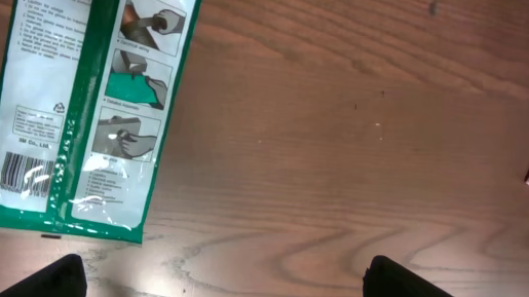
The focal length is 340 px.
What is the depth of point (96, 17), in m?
0.260
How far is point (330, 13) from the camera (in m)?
0.334
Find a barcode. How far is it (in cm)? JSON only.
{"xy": [27, 171], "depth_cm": 26.6}
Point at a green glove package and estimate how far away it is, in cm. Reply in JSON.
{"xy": [102, 22], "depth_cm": 26.1}
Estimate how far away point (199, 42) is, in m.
0.302
